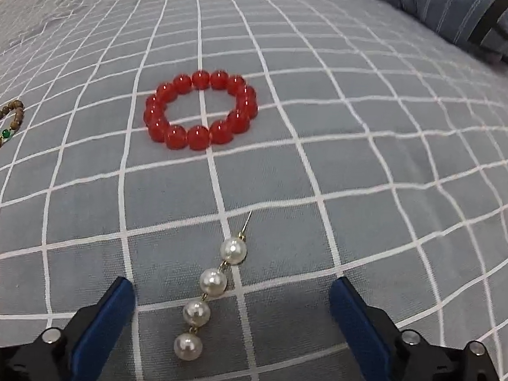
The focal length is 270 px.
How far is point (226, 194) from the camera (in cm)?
13.1
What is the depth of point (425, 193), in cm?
13.2
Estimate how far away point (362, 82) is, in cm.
17.6
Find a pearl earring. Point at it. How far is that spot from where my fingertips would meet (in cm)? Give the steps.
Where the fingertips would meet: at (237, 284), depth ≈ 12.9 cm
Pearl earring: at (233, 249), depth ≈ 11.7 cm
Ahead = object depth − fingertip depth = 11.7 − 12.9 = -1.2 cm
Right of the fingertips ≈ -0.2 cm
Down from the fingertips ≈ -1.9 cm
Distance = √(ahead² + right² + down²) = √((-1.2)² + (-0.2)² + (-1.9)²) = 2.3 cm
